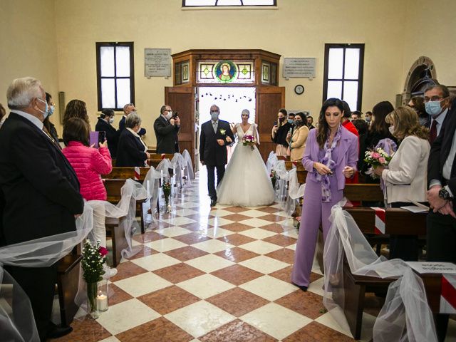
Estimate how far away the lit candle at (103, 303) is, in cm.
297.5
